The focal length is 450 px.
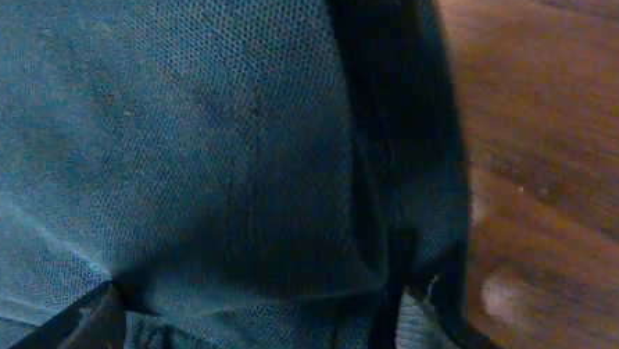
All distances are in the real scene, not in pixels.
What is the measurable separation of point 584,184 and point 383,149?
3.5cm

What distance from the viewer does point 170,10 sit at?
8.3 cm

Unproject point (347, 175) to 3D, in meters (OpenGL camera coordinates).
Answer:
(0.007, 0.000, -0.085)

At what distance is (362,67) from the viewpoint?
0.290 feet

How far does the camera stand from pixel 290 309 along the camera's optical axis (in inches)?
3.80

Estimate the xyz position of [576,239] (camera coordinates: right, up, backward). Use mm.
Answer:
(48, -12, -86)

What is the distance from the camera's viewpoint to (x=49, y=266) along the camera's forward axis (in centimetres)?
10.9

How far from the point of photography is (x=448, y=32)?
8.4 cm

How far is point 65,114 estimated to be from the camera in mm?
98

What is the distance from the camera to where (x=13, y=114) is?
10.4 centimetres

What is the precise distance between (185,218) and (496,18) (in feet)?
0.228

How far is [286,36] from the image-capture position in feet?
0.259

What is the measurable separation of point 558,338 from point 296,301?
0.050m

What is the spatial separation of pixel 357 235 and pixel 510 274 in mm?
31

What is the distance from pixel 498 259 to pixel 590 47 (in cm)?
4.1

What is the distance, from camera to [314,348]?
0.325 ft

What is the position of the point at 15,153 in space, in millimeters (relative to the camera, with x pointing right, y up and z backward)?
(-72, 5, -104)

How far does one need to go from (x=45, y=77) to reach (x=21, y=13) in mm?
17
